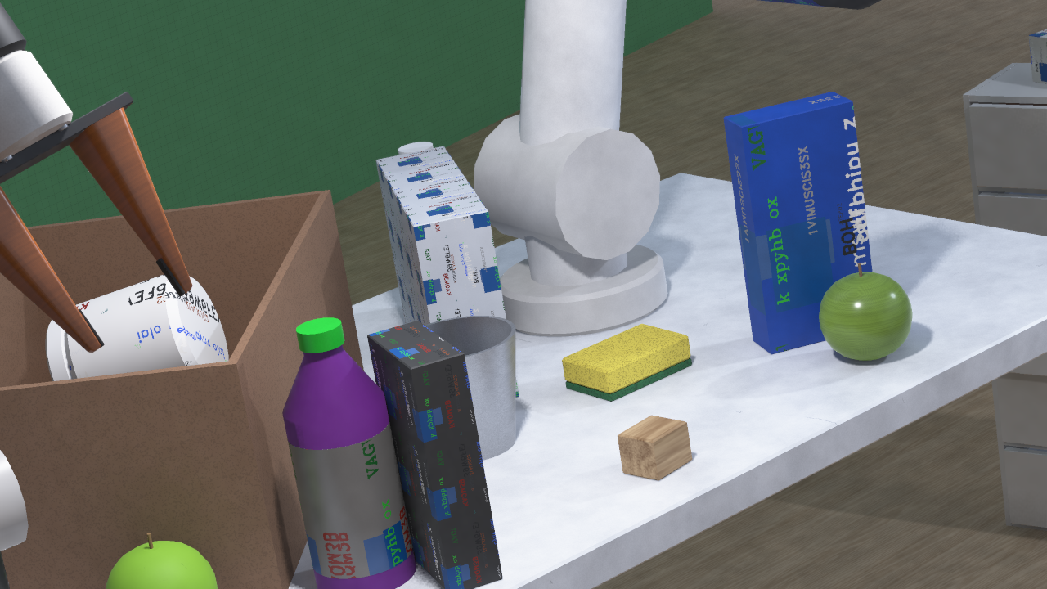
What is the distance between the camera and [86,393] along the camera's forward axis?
165.5 cm

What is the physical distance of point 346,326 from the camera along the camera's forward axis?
6.547 feet

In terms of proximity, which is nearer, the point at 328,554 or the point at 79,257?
the point at 328,554

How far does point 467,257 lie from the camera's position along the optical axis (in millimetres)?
1936

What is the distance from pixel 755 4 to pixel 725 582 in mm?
3635

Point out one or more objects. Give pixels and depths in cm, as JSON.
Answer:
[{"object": "block", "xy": [654, 447], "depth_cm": 177.3}, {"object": "box", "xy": [439, 239], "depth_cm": 192.8}]

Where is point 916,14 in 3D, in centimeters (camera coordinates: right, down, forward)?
(103.5, -73.8, 665.9)

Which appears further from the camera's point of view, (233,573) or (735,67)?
(735,67)

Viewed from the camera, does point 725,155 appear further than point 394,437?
Yes

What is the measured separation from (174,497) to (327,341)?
15.2 cm

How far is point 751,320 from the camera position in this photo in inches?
79.00

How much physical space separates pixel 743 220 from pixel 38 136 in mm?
908

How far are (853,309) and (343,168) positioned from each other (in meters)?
3.992

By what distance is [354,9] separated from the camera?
19.093 ft

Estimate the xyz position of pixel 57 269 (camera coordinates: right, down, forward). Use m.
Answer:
(-0.374, -0.020, 2.031)

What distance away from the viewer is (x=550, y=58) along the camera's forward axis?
81.21 inches

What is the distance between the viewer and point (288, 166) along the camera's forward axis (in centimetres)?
567.6

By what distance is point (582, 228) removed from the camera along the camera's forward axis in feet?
6.768
